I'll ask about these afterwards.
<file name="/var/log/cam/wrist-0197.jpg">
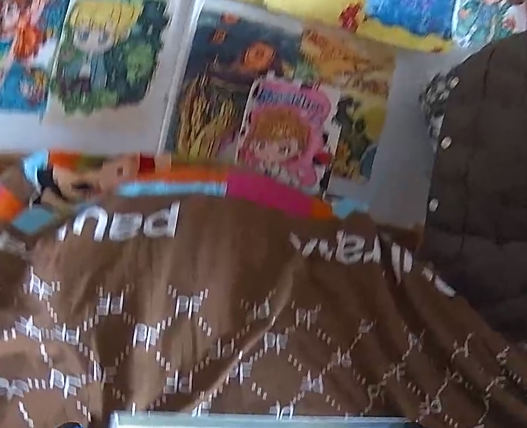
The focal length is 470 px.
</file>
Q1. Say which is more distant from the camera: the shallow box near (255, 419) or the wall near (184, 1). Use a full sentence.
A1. From the camera's viewpoint, the farther of the shallow box near (255, 419) and the wall near (184, 1) is the wall.

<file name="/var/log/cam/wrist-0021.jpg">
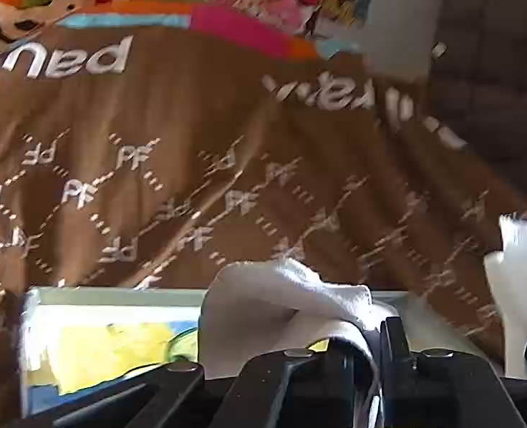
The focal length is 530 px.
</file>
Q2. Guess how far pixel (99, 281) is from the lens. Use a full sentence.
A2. Pixel (99, 281) appears at a camera distance of 44 centimetres.

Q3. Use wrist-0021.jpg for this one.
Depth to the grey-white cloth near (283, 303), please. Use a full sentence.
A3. The distance from the camera to the grey-white cloth near (283, 303) is 15 centimetres.

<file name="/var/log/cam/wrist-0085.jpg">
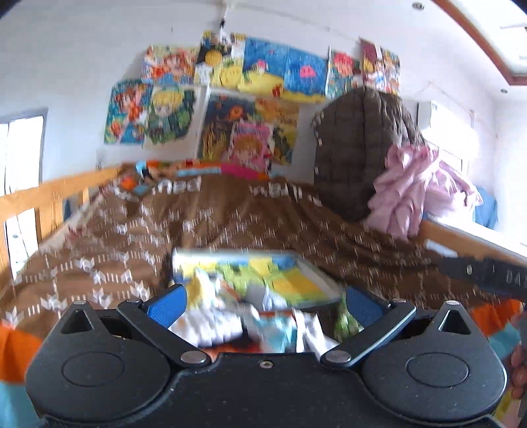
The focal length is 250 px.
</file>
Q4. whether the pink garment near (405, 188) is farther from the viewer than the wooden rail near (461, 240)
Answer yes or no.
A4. Yes

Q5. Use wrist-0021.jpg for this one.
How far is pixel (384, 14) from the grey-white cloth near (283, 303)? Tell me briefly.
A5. Straight-line distance, pixel (384, 14) to the grey-white cloth near (283, 303): 112 centimetres.

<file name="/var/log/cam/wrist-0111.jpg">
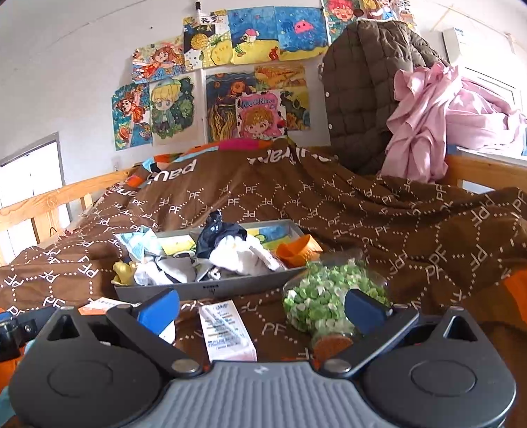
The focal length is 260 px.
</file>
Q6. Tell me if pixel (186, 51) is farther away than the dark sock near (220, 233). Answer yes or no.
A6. Yes

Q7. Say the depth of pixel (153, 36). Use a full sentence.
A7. Pixel (153, 36) lies at roughly 113 centimetres from the camera.

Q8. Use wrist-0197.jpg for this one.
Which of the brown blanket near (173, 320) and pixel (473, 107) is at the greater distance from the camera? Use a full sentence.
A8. Of the brown blanket near (173, 320) and pixel (473, 107), the one farther from the camera is pixel (473, 107).

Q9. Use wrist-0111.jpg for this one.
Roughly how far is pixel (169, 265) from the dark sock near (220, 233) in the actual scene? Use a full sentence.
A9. As the crow flies, pixel (169, 265) to the dark sock near (220, 233) is 10 centimetres.

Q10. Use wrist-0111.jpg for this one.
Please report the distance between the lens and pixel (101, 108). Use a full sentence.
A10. Measured from the camera, pixel (101, 108) is 123 centimetres away.

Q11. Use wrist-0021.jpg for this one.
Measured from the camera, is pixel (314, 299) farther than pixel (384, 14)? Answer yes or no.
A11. No

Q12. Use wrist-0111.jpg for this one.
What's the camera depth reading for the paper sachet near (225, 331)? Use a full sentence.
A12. From where the picture was taken, the paper sachet near (225, 331) is about 29 centimetres away.

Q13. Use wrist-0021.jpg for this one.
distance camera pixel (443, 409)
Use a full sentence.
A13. The distance from the camera to pixel (443, 409) is 9 centimetres.

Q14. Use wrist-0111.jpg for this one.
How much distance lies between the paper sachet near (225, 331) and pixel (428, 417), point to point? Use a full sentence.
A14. The distance separating the paper sachet near (225, 331) and pixel (428, 417) is roughly 29 centimetres.

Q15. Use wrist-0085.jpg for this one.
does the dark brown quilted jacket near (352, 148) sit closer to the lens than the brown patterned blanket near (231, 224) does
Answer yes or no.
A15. No

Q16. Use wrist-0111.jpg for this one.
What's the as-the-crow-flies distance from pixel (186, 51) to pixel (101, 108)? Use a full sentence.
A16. The 3D distance between pixel (186, 51) and pixel (101, 108) comes to 60 centimetres.

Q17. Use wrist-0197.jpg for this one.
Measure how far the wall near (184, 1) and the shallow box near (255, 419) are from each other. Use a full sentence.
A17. The actual distance between the wall near (184, 1) and the shallow box near (255, 419) is close to 99 centimetres.

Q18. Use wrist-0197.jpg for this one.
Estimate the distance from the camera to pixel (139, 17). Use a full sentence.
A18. Pixel (139, 17) lies at roughly 107 centimetres from the camera.

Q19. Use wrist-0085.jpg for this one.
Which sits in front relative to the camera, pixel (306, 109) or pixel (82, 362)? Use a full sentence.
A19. The nearer to the camera, of pixel (306, 109) and pixel (82, 362), is pixel (82, 362).

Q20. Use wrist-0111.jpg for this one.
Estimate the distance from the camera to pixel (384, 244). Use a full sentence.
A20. Pixel (384, 244) has a depth from the camera of 45 centimetres.

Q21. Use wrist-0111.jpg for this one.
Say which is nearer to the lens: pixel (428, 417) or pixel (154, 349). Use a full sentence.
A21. Weighing pixel (428, 417) against pixel (154, 349) for camera distance, the nearer is pixel (428, 417).

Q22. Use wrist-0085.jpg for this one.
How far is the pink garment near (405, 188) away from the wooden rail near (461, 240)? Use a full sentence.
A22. Measured point to point, the pink garment near (405, 188) and the wooden rail near (461, 240) are 27 centimetres apart.

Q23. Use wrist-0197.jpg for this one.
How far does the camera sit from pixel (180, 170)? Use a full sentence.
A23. Looking through the camera, pixel (180, 170) is about 86 centimetres away.

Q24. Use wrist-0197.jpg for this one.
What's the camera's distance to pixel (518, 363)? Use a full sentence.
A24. Relative to the camera, pixel (518, 363) sits at a depth of 59 centimetres.

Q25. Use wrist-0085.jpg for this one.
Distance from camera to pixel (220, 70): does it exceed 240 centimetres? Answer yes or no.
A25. No

